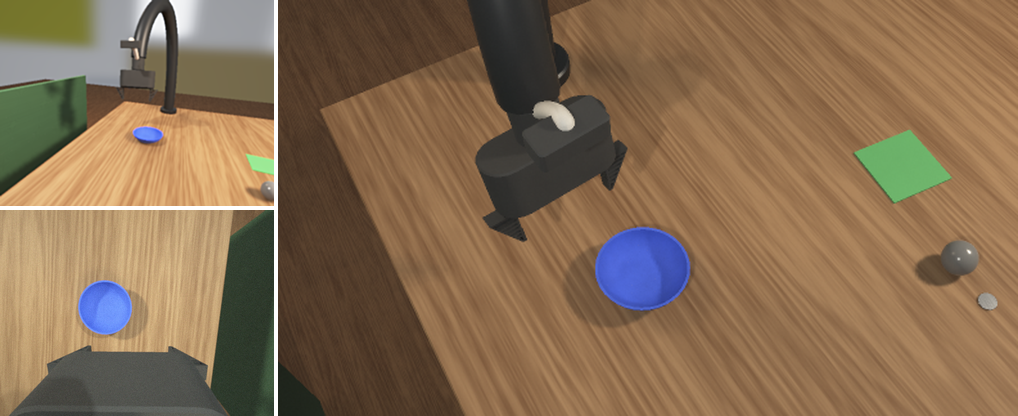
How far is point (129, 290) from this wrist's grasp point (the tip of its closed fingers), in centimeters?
15.3

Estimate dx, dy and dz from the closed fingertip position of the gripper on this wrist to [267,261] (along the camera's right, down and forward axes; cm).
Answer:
(48.0, -23.3, 33.5)

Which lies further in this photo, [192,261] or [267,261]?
[267,261]

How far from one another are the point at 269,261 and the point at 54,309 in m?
0.702

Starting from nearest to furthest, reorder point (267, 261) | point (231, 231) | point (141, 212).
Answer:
point (141, 212) < point (267, 261) < point (231, 231)

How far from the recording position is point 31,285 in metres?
0.309

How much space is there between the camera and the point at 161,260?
295mm

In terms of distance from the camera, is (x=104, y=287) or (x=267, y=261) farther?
(x=267, y=261)

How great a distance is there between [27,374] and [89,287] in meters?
0.248

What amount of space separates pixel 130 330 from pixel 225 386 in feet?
2.197

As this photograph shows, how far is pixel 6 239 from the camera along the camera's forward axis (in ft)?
0.994

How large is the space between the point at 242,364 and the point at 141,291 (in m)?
0.583

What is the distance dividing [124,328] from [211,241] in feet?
0.821

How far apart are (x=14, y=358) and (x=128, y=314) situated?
0.921 ft

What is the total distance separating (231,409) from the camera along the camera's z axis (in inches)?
25.08

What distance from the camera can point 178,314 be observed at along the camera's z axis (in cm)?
30.2

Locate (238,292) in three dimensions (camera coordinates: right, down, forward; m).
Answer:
(0.467, -0.094, 0.661)

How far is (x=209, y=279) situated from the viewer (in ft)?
0.967

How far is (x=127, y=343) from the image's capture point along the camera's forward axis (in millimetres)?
311

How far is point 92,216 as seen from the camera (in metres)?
0.293

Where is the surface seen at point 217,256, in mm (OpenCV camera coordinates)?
(163, -114, 291)

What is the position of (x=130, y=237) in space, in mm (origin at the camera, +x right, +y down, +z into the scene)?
(-13, -154, 294)

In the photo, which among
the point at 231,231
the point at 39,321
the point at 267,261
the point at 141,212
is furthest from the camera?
the point at 231,231

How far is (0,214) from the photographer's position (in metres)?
0.299

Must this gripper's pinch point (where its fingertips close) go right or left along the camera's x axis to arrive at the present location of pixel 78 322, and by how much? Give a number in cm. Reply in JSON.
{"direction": "left", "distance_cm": 11.7}
